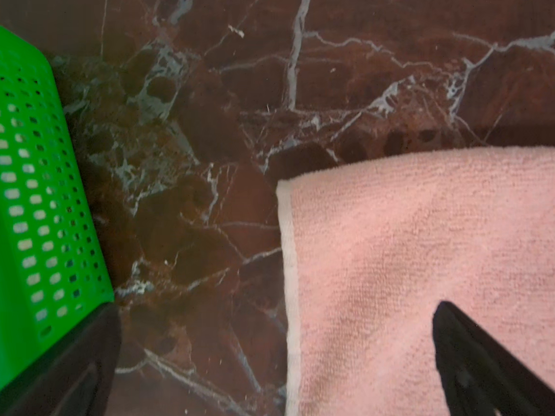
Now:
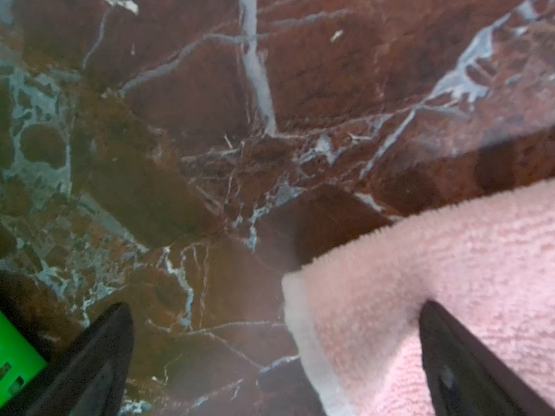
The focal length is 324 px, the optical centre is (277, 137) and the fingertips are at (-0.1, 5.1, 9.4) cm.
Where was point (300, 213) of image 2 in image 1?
[295, 155]
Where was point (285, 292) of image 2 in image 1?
[277, 193]
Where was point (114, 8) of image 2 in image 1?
[232, 32]
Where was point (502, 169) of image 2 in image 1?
[397, 148]
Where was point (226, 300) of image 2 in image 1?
[237, 205]
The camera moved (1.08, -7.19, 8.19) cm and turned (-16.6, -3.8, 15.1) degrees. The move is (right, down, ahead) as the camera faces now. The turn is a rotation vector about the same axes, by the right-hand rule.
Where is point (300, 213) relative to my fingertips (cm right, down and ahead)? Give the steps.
In image 1: (295, 155)
Lens distortion: small
Without the rotation = (295, 155) rotated by (16.6, 3.8, -15.1) degrees = (309, 52)
Shift in y = 52 - 213 = -161 px
Pixels from centre = 52 - 137 = -85 px
Depth = (focal length · move down - pixels from centre · move ahead) / shift = (324 · (-7.19) - (-85) · 8.19) / (-161) = (-2329.56 - (-696.15)) / (-161) = -1633.41 / (-161) = 10.1 cm
Right of the camera ≈ 0.7 cm
Down from the camera ≈ 2.2 cm
Offset = (right, down, depth) - fingertips = (0.7, 2.2, 10.1) - (-0.1, 5.1, 9.4) = (0.8, -2.9, 0.7) cm
Would the fingertips close on that exact spot? no
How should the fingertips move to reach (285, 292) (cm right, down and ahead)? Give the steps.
In image 1: (277, 193)
Lens distortion: small
Without the rotation = (277, 193) rotated by (16.6, 3.8, -15.1) degrees = (301, 95)
Shift in y = 95 - 292 = -197 px
Pixels from centre = 95 - 137 = -42 px
Depth = (focal length · move down - pixels from centre · move ahead) / shift = (324 · (-7.19) - (-42) · 8.19) / (-197) = (-2329.56 - (-343.98)) / (-197) = -1985.58 / (-197) = 10.1 cm
Right of the camera ≈ 0.3 cm
Down from the camera ≈ 4.5 cm
Offset = (right, down, depth) - fingertips = (0.3, 4.5, 10.1) - (-0.1, 5.1, 9.4) = (0.4, -0.6, 0.7) cm
Would the fingertips close on that exact spot? maybe
